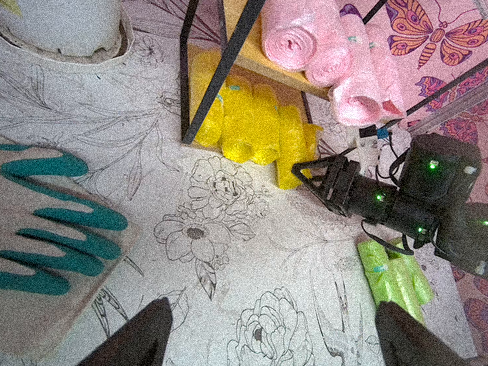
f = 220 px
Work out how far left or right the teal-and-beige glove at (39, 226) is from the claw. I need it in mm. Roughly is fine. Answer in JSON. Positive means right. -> {"right_mm": -209}
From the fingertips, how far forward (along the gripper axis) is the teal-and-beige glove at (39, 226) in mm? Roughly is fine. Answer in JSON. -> {"answer_mm": 98}
